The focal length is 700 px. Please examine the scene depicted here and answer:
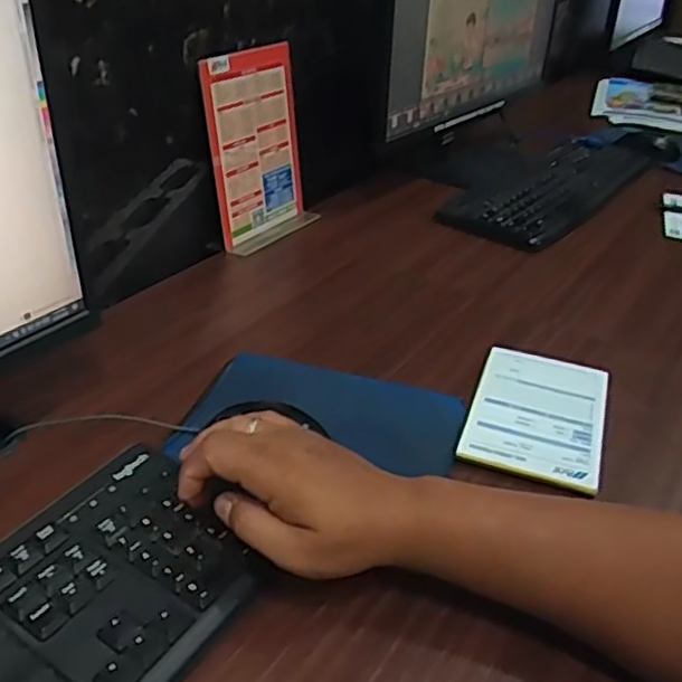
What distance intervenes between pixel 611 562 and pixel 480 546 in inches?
2.72

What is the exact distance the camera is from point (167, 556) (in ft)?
1.422

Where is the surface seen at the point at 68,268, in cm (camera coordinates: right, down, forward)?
(-20.0, -5.3, 51.7)

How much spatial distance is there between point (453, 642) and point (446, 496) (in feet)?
0.278

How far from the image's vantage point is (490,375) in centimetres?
63.4

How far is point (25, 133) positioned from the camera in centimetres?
45.5

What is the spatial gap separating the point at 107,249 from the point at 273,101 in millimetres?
279

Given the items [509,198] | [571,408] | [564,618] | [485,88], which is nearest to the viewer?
[564,618]

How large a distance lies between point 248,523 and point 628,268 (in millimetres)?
618

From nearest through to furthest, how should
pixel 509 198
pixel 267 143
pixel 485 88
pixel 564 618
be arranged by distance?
1. pixel 564 618
2. pixel 267 143
3. pixel 509 198
4. pixel 485 88

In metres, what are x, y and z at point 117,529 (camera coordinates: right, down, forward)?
(-0.142, 0.120, 0.447)

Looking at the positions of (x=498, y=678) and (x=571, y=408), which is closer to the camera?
(x=498, y=678)

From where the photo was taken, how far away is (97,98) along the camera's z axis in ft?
2.157

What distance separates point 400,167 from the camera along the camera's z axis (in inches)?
37.86

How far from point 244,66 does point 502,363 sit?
44.1 centimetres

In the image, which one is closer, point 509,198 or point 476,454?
point 476,454

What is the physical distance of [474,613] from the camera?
1.409 feet

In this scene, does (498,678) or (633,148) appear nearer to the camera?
(498,678)

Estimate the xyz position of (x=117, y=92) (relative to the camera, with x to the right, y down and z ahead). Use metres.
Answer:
(-0.212, -0.236, 0.669)

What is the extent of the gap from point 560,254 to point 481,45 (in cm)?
36.5

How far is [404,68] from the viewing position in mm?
915

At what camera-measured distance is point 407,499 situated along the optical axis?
0.420 meters

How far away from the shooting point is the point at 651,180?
1071 millimetres
